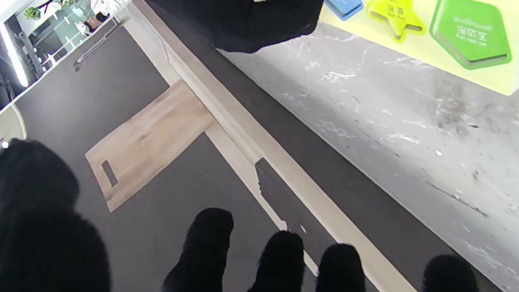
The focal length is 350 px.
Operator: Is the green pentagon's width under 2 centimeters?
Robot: no
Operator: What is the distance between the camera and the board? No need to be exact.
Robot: approximately 20 centimeters
